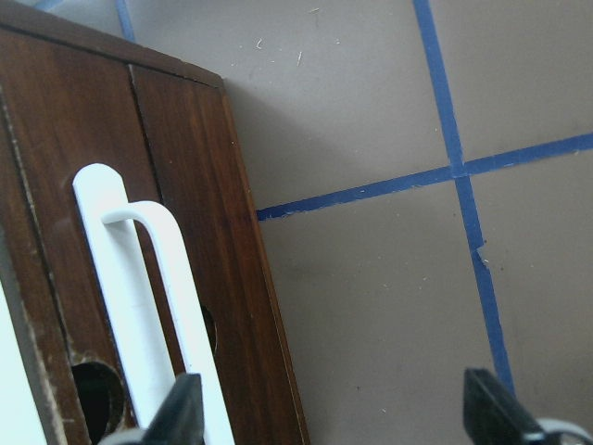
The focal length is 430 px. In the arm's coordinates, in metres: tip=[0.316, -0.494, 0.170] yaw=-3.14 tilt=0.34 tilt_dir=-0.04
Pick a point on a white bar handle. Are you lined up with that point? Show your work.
White bar handle: at (107, 213)
Where the gripper would land: (392, 281)
Offset right in the image ~ -0.101 m
Offset up in the image ~ 0.062 m
Image right, in the arm's axes = (cos(yaw), sin(yaw)) = (cos(-3.14), sin(-3.14)) = (-1.000, -0.002)
Image up, in the arm's axes = (-sin(yaw), cos(yaw)) = (0.002, -1.000)
Move = offset right * image right + offset up * image up = -0.101 * (-1.000, -0.002) + 0.062 * (0.002, -1.000) = (0.101, -0.062) m
Target = tip + move = (0.316, -0.494) + (0.101, -0.062) = (0.417, -0.556) m
Distance to move = sqrt(0.101**2 + (-0.062)**2) = 0.119 m
Lined up (within 0.02 m)? 0.119 >= 0.02, so no
